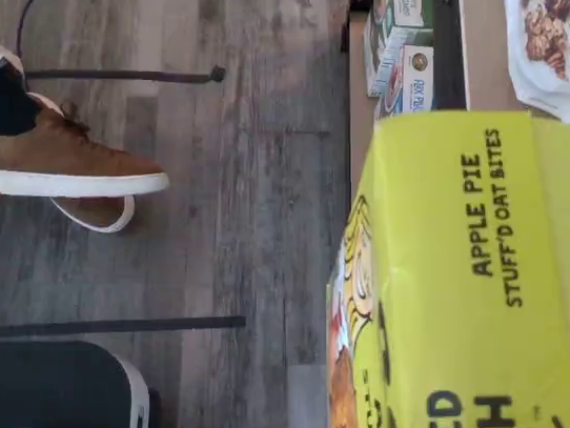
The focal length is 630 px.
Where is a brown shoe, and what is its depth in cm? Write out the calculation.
Location: (51, 161)
Endpoints: (69, 197), (71, 120)
Span in pixels = sqrt((71 - 69)^2 + (197 - 120)^2) = 77 px
True span ≈ 12.3 cm
Distance = focal length * true span / span in pixels = 630 * 12.3 / 77 = 100.6 cm
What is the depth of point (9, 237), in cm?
107.0
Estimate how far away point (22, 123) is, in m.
0.938
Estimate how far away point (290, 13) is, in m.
1.247
